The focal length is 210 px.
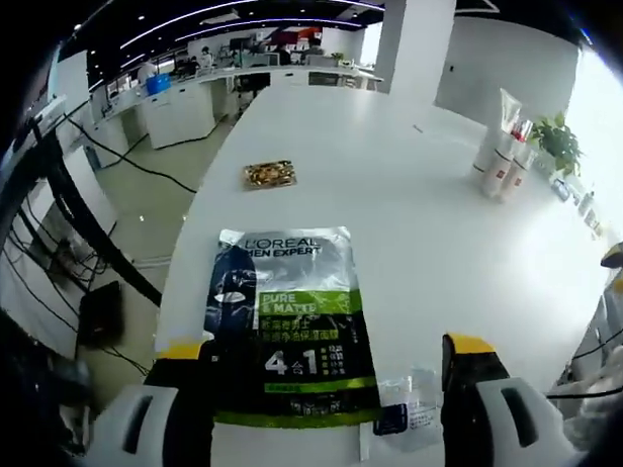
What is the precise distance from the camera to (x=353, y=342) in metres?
0.12

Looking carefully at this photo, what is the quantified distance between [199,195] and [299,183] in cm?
11.9

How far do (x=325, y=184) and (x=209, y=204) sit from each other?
0.13m

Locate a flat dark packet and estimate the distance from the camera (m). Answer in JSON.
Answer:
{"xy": [294, 321], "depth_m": 0.134}

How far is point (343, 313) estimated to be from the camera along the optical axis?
138mm

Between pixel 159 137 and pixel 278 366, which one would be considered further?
pixel 159 137

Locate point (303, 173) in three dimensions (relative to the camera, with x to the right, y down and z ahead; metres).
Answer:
(-0.010, -0.074, 0.257)

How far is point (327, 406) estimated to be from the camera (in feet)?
0.31

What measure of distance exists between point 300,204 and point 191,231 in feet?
0.37

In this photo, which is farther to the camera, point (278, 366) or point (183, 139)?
point (183, 139)

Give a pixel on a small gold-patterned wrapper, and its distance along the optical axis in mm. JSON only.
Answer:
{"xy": [270, 174], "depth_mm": 252}

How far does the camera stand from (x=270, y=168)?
260 mm

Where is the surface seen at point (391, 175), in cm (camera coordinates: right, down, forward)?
(10.9, -8.0, 27.0)

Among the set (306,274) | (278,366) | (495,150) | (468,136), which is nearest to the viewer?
(278,366)

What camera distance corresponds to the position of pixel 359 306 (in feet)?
0.46

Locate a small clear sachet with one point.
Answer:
(411, 402)

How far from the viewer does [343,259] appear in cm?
17.2

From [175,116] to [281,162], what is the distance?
2449 mm

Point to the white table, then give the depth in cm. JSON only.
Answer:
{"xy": [395, 200], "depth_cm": 23.1}

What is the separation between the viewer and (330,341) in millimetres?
125

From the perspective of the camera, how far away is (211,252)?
0.17m
